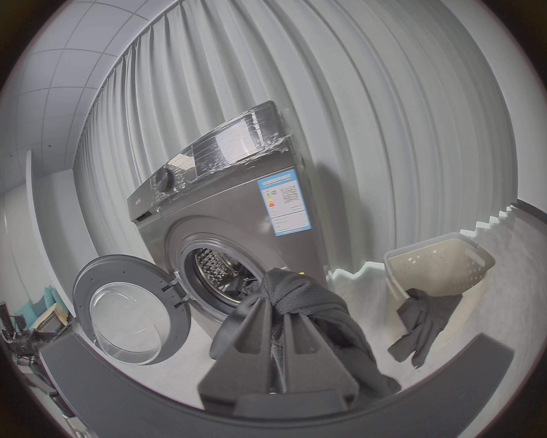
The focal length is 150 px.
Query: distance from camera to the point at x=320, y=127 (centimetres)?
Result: 64.8 cm
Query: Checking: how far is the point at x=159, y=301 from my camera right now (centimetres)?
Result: 39.0 cm
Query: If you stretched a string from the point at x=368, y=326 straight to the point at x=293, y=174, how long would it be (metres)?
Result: 0.745 m
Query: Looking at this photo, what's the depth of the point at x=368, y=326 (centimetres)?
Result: 51.2 cm
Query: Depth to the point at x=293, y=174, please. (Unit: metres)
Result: 0.243 m
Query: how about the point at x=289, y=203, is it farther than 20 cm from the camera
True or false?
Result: True
